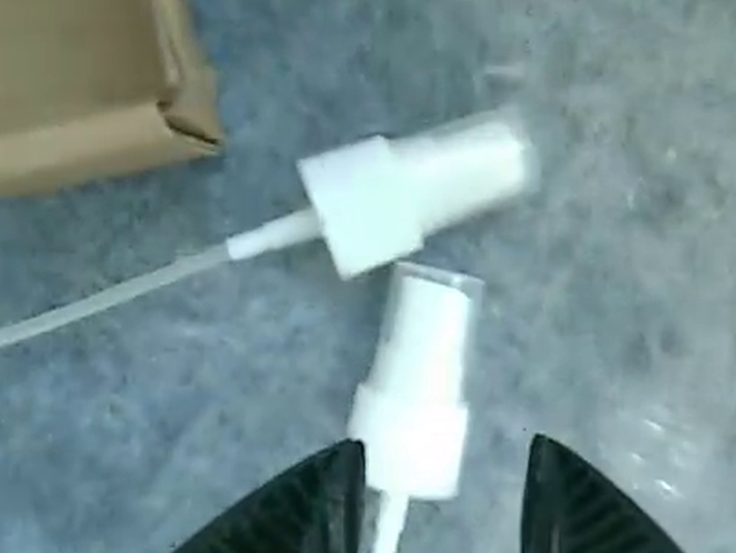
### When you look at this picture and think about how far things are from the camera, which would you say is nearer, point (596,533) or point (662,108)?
Point (596,533)

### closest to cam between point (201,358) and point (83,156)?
Point (83,156)

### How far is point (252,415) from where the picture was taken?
16.6 centimetres

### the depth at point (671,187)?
16.3 centimetres

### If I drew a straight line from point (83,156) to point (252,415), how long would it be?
6.5 centimetres

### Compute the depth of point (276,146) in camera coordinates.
16.4 centimetres

